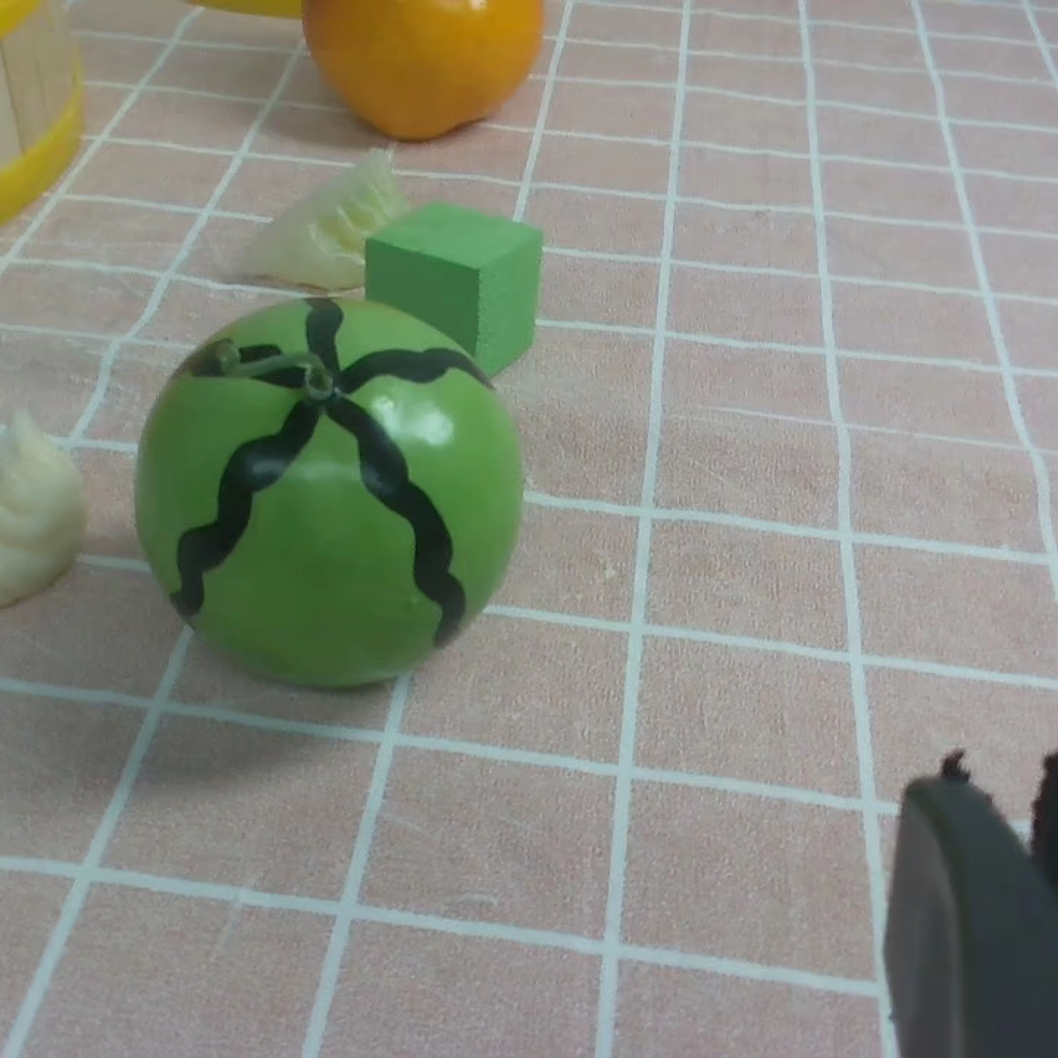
Width across the green toy watermelon located at column 326, row 472, please. In cm, please. Return JSON.
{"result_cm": 7.1}
What distance separates the green toy watermelon located at column 326, row 472 from the camera (cm)? Return JSON.
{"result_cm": 22.7}
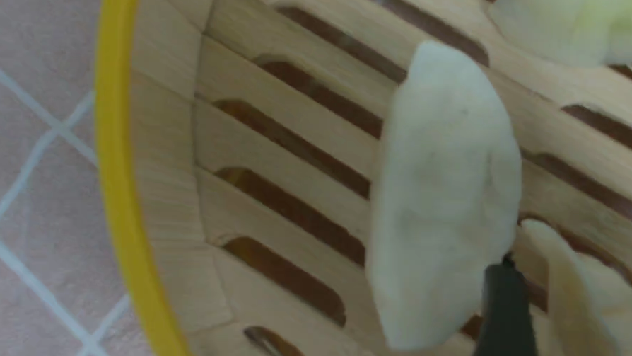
Width across the dumpling located at column 446, row 184, please. In cm, please. Return JSON.
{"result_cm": 3.2}
What distance separates the dumpling located at column 446, row 184 from the camera (cm)? Return JSON.
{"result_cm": 13.4}
